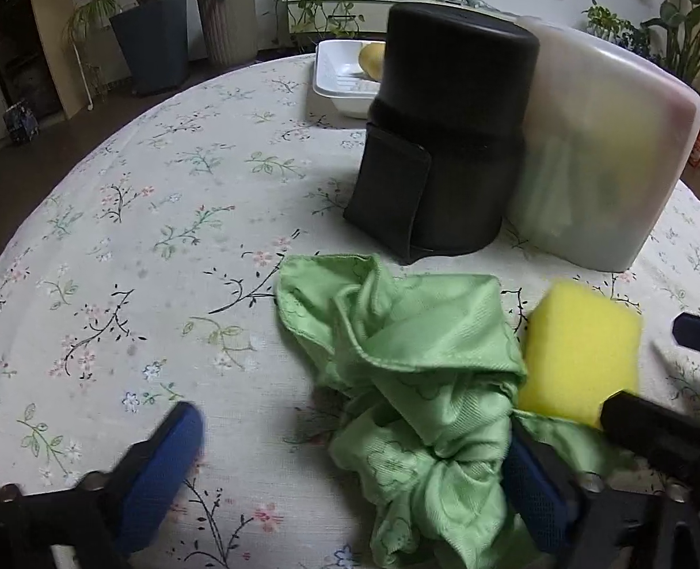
Query: Pixel (x=529, y=462) closer than pixel (x=387, y=51)?
a) Yes b) No
Result: a
Query: Measured from the camera, is pixel (x=53, y=451) farther than pixel (x=450, y=423)?
a) Yes b) No
Result: a
Query: Looking at this photo, would you say pixel (x=184, y=26) is nearer to the camera than pixel (x=395, y=332)?
a) Yes b) No
Result: b
Query: How far is pixel (x=53, y=451) from pixel (x=529, y=462)?
a) 7 inches b) 5 inches
Result: a
